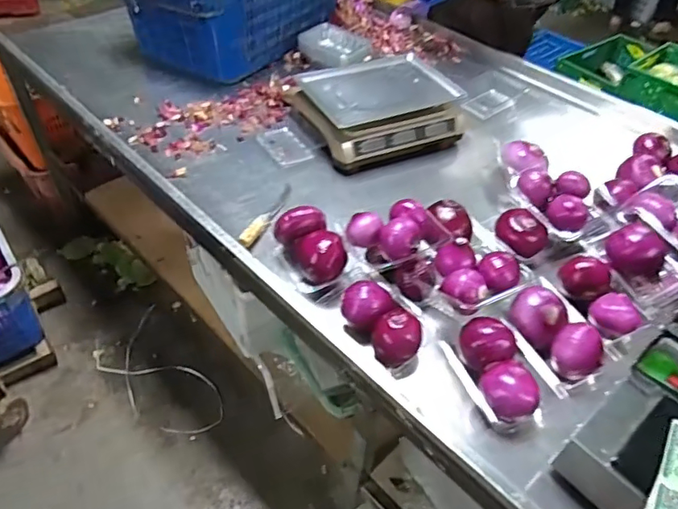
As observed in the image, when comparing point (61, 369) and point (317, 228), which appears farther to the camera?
point (61, 369)

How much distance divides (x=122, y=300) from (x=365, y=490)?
0.961m

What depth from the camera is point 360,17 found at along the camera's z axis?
132.1 cm

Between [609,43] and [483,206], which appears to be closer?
[483,206]

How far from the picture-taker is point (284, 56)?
125.7 cm

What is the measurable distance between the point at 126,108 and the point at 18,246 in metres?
0.784

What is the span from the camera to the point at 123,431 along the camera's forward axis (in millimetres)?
1262

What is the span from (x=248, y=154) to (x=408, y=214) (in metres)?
0.392

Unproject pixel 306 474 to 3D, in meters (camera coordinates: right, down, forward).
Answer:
(-0.075, 0.504, 1.179)

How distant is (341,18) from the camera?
1307 millimetres

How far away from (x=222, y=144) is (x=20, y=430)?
87.6 centimetres

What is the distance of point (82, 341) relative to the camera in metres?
1.414

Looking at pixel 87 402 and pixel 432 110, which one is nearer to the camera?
pixel 432 110

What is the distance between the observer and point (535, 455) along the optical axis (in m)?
0.659

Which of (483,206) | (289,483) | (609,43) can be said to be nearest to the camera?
(483,206)

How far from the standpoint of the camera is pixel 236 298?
3.108 ft

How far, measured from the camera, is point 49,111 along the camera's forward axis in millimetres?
1307

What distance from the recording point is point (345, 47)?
1208 millimetres

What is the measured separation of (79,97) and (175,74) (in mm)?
217

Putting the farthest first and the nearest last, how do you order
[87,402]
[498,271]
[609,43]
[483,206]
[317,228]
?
[609,43], [87,402], [483,206], [317,228], [498,271]

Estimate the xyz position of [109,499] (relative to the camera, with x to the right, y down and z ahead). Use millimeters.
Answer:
(-516, 552, 1161)

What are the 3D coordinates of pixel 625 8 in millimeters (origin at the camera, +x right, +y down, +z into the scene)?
(1016, -873, 1831)

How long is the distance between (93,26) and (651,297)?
140.4 cm
